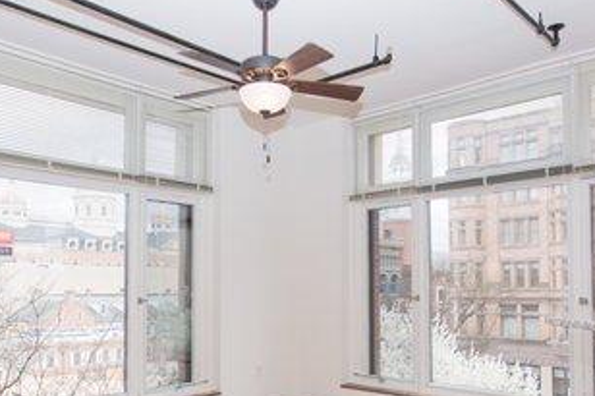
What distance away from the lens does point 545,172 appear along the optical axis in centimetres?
458

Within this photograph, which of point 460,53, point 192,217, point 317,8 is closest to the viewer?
point 317,8

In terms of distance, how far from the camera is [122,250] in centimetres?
475

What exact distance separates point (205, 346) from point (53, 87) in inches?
101

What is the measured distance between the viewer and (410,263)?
213 inches

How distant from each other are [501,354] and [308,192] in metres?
2.53

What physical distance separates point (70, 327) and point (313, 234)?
2.65 m

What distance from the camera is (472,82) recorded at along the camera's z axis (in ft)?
16.7

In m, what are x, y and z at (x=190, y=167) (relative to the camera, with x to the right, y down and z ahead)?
(-0.99, -0.26, 5.31)

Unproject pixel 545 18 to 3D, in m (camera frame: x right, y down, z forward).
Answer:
(1.63, -1.16, 3.97)

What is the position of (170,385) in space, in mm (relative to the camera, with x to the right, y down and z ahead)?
(-1135, 1684, 4937)

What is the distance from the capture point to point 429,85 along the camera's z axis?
519cm

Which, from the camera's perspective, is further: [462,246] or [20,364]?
[462,246]

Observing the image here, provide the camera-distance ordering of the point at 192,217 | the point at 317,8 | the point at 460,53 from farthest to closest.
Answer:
the point at 192,217
the point at 460,53
the point at 317,8

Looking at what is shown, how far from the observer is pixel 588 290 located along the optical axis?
4315mm

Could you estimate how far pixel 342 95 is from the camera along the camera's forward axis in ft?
11.2

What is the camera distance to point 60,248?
14.4 ft

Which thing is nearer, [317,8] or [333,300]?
[317,8]

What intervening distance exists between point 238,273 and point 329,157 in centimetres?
154

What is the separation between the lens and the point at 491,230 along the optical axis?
194 inches

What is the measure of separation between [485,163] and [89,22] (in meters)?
3.29

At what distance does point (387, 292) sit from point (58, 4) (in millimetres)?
3707
